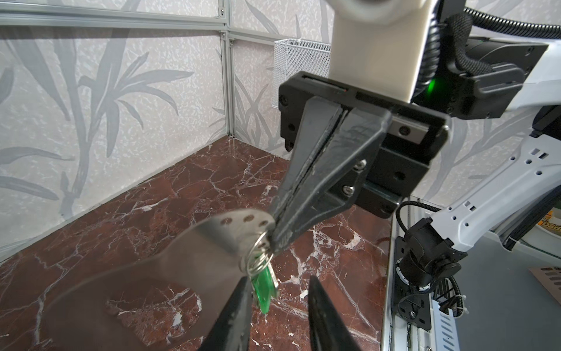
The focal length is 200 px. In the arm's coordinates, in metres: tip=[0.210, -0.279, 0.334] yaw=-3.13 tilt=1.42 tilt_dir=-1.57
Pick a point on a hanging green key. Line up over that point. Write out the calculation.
Hanging green key: at (263, 285)
Going straight down, the gripper lands at: (276, 296)
Error right in the picture ≈ -0.007 m
Error up in the picture ≈ 0.003 m
Picture right, in the arm's axes = (cos(yaw), sin(yaw)) = (cos(-3.13), sin(-3.13)) = (-1.000, -0.012)
Picture up, in the arm's axes = (-sin(yaw), cos(yaw)) = (0.012, -1.000)
Move = error right × picture right + error up × picture up = -0.007 × (-1.000, -0.012) + 0.003 × (0.012, -1.000) = (0.007, -0.003) m
New position = tip + move = (0.210, -0.279) + (0.007, -0.003) = (0.217, -0.282) m
Distance to move = √(0.007² + (-0.003)²) = 0.008 m
Lined up already (within 0.02 m)? 0.008 < 0.02, so yes
